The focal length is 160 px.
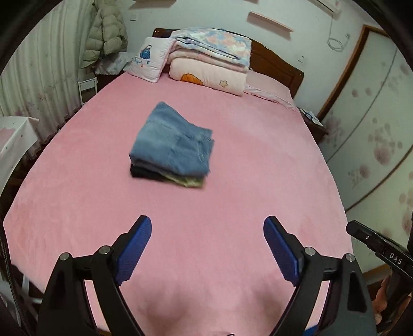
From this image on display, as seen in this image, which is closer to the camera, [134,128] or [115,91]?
[134,128]

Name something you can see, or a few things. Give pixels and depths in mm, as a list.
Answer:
- folded blue jeans (171,141): 586 mm
- pink bed (245,186): 644 mm

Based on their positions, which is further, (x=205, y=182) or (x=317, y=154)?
(x=317, y=154)

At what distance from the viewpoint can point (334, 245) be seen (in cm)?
54.6

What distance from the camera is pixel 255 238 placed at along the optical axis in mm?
510

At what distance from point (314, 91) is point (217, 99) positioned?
160.6 centimetres

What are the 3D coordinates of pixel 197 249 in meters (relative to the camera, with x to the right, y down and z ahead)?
(-0.025, 0.224, 0.443)

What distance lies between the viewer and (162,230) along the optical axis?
1.494ft

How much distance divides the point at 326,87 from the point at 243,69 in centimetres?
150.3

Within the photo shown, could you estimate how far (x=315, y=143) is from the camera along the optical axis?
3.779ft

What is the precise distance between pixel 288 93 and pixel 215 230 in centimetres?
172.5

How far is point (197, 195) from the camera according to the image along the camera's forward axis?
564 millimetres

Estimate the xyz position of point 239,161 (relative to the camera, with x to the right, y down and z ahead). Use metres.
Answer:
(0.153, -0.064, 0.728)

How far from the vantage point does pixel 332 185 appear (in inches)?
33.31

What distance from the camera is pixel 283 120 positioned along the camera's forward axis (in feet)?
3.942

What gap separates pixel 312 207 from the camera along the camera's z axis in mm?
671

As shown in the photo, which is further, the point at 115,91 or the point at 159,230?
the point at 115,91

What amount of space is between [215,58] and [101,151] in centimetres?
105.2
